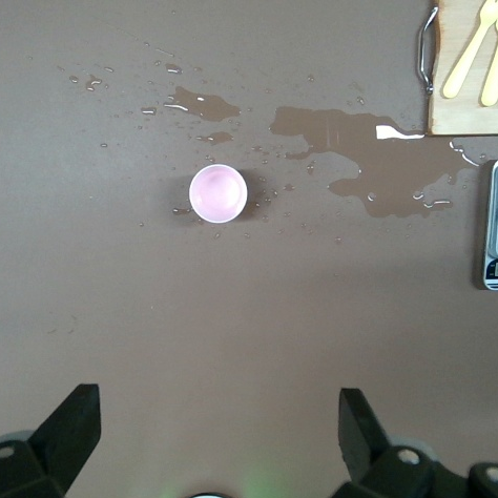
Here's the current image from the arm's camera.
**How far forward must the end effector still travel before its fingertips come level with the pink cup seen at column 218, row 189?
Options: 0.070 m | 0.229 m | 0.127 m | 0.415 m**
0.415 m

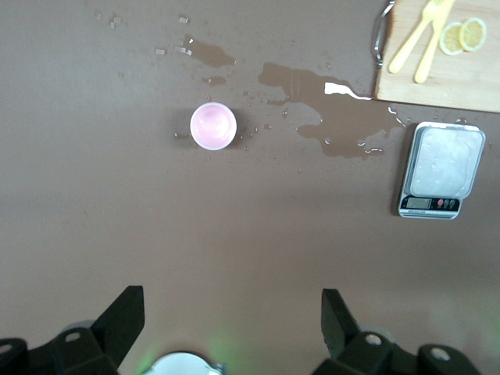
**How far forward must the end effector still travel before its fingertips come level with the pink cup seen at column 212, row 121?
Options: 1.014 m | 0.601 m | 0.357 m**
0.357 m

